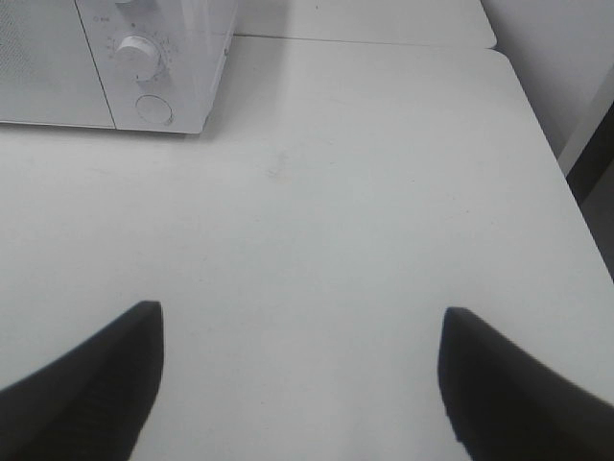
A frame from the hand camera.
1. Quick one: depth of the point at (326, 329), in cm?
38.7
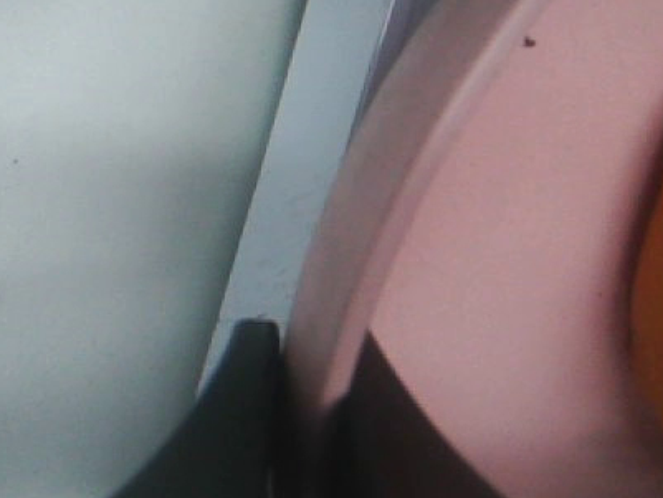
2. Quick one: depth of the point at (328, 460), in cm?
9.5
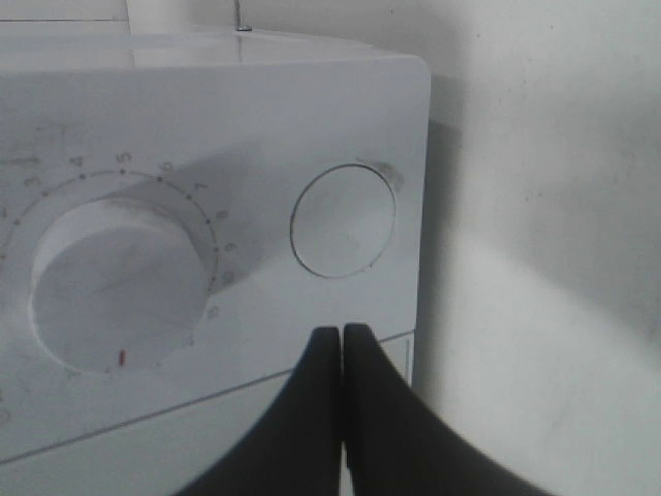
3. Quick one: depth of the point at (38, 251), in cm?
11.3
